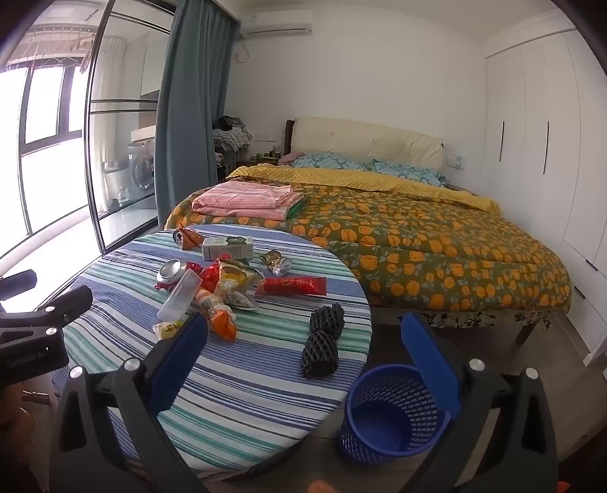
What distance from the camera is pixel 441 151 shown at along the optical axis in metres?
2.03

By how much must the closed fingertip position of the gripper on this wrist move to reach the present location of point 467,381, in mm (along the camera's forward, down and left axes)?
(-72, 9, -57)

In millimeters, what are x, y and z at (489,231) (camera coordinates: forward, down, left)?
(820, -90, -860)

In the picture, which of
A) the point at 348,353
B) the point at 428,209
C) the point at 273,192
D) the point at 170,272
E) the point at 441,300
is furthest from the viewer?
the point at 428,209

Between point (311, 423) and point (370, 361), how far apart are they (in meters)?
0.68

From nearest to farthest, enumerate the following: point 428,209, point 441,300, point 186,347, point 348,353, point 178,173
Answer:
point 186,347
point 348,353
point 441,300
point 428,209
point 178,173

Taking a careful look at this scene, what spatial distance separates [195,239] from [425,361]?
57.3 cm

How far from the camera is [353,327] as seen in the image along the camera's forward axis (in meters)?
0.36

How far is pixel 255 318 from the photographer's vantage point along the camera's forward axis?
1.188 ft

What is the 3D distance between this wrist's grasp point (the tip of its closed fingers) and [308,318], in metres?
0.25

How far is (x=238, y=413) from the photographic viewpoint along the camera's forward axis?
21.1 cm

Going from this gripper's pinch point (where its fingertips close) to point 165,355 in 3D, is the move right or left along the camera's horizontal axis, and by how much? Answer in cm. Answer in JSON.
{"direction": "left", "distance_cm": 5.3}

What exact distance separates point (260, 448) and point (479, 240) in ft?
3.10

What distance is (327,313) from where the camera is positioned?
1.077 ft

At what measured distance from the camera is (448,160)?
2.16m

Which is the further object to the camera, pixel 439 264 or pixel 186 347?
pixel 439 264

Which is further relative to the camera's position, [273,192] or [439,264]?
[273,192]

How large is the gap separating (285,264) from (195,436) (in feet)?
1.16

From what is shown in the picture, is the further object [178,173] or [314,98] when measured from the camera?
[314,98]

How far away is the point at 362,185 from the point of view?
1.27m

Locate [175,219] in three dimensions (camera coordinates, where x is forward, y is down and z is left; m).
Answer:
(0.734, -0.114, 0.451)

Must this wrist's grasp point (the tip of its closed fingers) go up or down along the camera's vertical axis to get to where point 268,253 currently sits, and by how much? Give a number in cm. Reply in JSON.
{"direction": "up", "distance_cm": 3.2}

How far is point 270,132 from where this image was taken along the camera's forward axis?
2433mm

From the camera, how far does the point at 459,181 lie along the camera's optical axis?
2.23m

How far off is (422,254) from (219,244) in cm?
56.8

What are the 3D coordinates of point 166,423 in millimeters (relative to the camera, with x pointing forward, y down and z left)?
(175, 195, 154)

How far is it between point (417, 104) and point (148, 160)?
3018 millimetres
